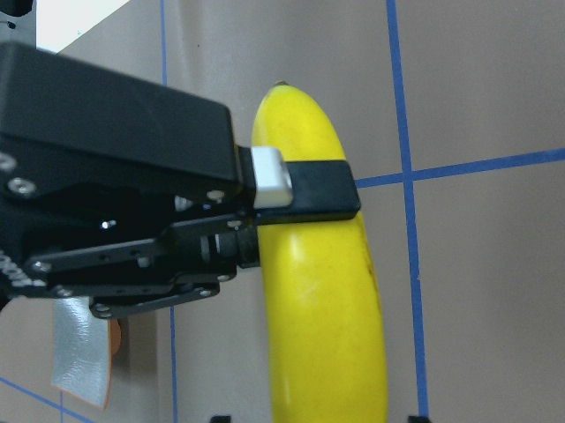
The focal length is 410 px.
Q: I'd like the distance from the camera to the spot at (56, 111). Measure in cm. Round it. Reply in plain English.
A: The range from the camera to the spot at (56, 111) is 10 cm.
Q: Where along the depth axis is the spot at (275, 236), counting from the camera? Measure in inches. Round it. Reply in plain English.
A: In camera coordinates, the spot at (275, 236) has a depth of 6 in.
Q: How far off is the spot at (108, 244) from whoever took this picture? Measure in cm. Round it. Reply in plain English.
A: The depth of the spot at (108, 244) is 14 cm.
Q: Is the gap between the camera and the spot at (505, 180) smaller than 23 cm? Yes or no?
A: No.
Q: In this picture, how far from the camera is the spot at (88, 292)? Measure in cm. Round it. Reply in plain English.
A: The spot at (88, 292) lies at roughly 16 cm from the camera.
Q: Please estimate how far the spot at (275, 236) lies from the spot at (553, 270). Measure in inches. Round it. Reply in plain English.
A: In the real scene, the spot at (275, 236) and the spot at (553, 270) are separated by 12 in, point to point.
